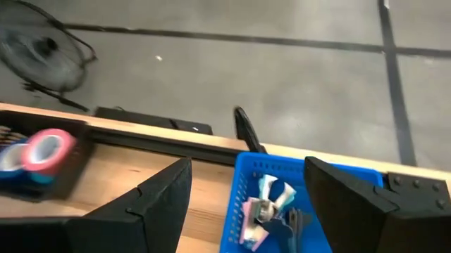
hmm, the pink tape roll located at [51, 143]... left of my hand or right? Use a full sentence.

Compared with the jaws, the pink tape roll located at [51, 143] is off to the left.

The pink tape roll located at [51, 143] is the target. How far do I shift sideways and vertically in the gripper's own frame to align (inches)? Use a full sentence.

The sideways and vertical offset from the gripper's axis to the pink tape roll located at [51, 143] is 10.0 in left and 2.9 in down.

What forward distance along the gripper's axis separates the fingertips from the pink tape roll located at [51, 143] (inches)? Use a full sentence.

The forward distance from the fingertips along the tool axis to the pink tape roll located at [51, 143] is 7.2 in.

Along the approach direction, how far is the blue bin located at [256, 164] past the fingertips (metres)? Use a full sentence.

For the fingertips to be even with the blue bin located at [256, 164], the arm must advance 0.143 m.

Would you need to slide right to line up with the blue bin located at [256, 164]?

Yes

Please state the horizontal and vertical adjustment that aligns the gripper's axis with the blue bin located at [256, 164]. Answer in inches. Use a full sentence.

To line the gripper up with the blue bin located at [256, 164] in its own frame, it should move 0.8 in right and 3.3 in down.

